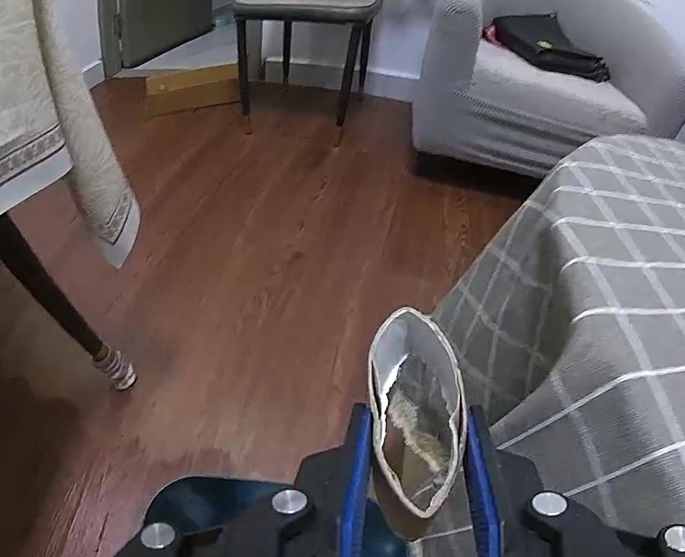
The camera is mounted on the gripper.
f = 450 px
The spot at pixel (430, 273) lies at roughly 93 cm from the camera.
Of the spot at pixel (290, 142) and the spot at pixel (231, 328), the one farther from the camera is the spot at pixel (290, 142).
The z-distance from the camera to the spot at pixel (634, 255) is 19 cm.
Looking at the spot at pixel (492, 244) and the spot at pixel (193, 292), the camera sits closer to the spot at pixel (492, 244).
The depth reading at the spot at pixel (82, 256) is 92 cm.
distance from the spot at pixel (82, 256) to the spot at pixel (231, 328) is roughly 46 cm
